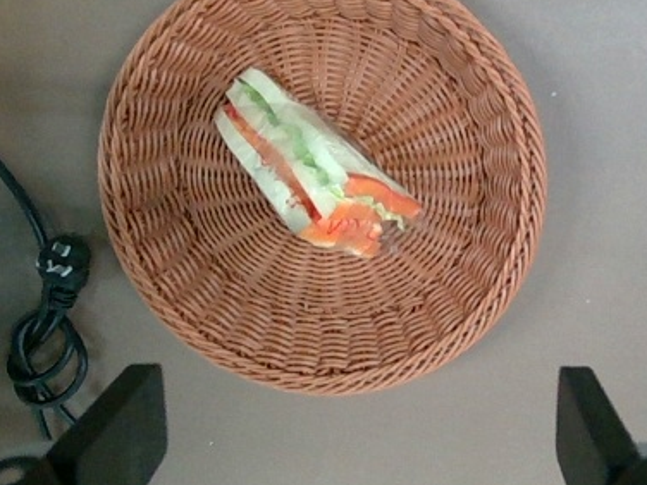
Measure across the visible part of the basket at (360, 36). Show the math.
True span ≈ 29.2 cm
Opposite edges: (100, 173), (544, 173)
Span in the image = 544 − 100 = 444 px
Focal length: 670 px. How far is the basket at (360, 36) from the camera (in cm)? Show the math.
Depth = focal length × true span / span in the image = 670 × 29.2 / 444 = 44.1 cm
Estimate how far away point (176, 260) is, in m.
0.47
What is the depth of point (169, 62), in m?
0.44
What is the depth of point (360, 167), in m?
0.39
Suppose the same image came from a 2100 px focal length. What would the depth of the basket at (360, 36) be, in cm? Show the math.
Depth = focal length × true span / span in the image = 2100 × 29.2 / 444 = 138.1 cm
